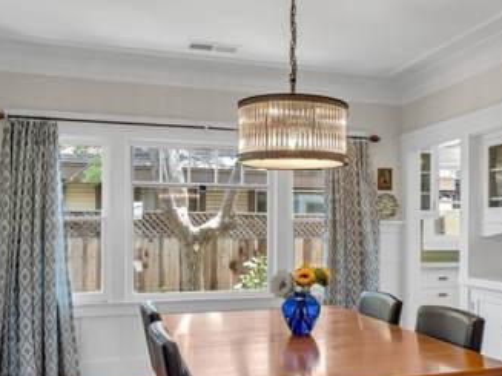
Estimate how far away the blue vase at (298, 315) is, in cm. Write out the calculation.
Endpoints: (301, 289), (301, 336)
Real size ≈ 21.9 cm
Size in pixels = 336 − 289 = 47 px
Focal length ≈ 590 px
Distance from the camera = focal length × real size / size in pixels = 590 × 21.9 / 47 = 274.9 cm
